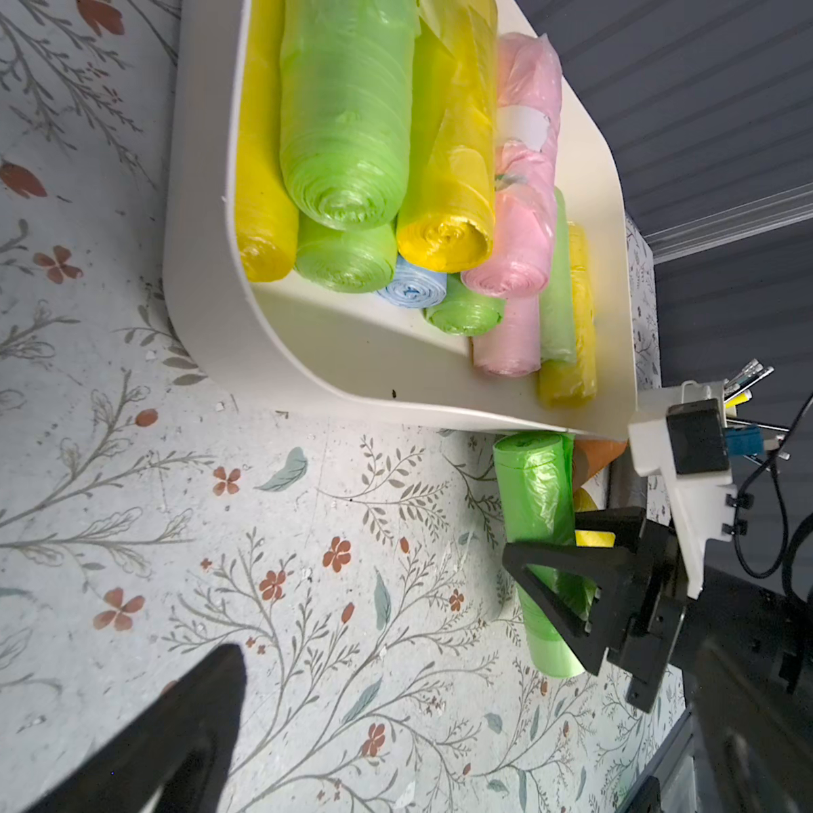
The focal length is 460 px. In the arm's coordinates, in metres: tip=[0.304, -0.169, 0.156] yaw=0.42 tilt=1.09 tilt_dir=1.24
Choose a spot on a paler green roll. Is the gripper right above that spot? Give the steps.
Paler green roll: pixel (532, 455)
Where the gripper would land: (181, 601)
Gap right in the picture ≈ 0.147 m
Gap up in the picture ≈ 0.062 m
Picture right, in the arm's axes = (cos(yaw), sin(yaw)) = (cos(0.42), sin(0.42)) = (0.913, 0.408)
Picture up, in the arm's axes = (-sin(yaw), cos(yaw)) = (-0.408, 0.913)
Move = gap right × picture right + gap up × picture up = 0.147 × (0.913, 0.408) + 0.062 × (-0.408, 0.913) = (0.109, 0.117) m
Goal = tip + move = (0.304, -0.169) + (0.109, 0.117) = (0.413, -0.052) m
Distance to move = √(0.109² + 0.117²) = 0.160 m
Lined up (within 0.02 m)? 0.160 ≥ 0.02, so no
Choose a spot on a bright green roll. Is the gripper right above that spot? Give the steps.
Bright green roll: pixel (347, 40)
Where the gripper would land: (181, 601)
Gap right in the picture ≈ -0.005 m, ignoring height (the point only appears right of the landing spot because of the viewpoint)
Gap up in the picture ≈ 0.186 m
Picture right, in the arm's axes = (cos(yaw), sin(yaw)) = (cos(0.42), sin(0.42)) = (0.913, 0.408)
Picture up, in the arm's axes = (-sin(yaw), cos(yaw)) = (-0.408, 0.913)
Move = gap right × picture right + gap up × picture up = -0.005 × (0.913, 0.408) + 0.186 × (-0.408, 0.913) = (-0.080, 0.168) m
Goal = tip + move = (0.304, -0.169) + (-0.080, 0.168) = (0.224, -0.001) m
Distance to move = √((-0.080)² + 0.168²) = 0.186 m
Lined up (within 0.02 m)? 0.186 ≥ 0.02, so no
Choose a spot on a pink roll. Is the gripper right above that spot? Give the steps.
Pink roll: pixel (505, 351)
Where the gripper would land: (181, 601)
Gap right in the picture ≈ 0.174 m
Gap up in the picture ≈ 0.137 m
Picture right, in the arm's axes = (cos(yaw), sin(yaw)) = (cos(0.42), sin(0.42)) = (0.913, 0.408)
Picture up, in the arm's axes = (-sin(yaw), cos(yaw)) = (-0.408, 0.913)
Move = gap right × picture right + gap up × picture up = 0.174 × (0.913, 0.408) + 0.137 × (-0.408, 0.913) = (0.103, 0.196) m
Goal = tip + move = (0.304, -0.169) + (0.103, 0.196) = (0.407, 0.027) m
Distance to move = √(0.103² + 0.196²) = 0.221 m
Lined up (within 0.02 m)? 0.221 ≥ 0.02, so no
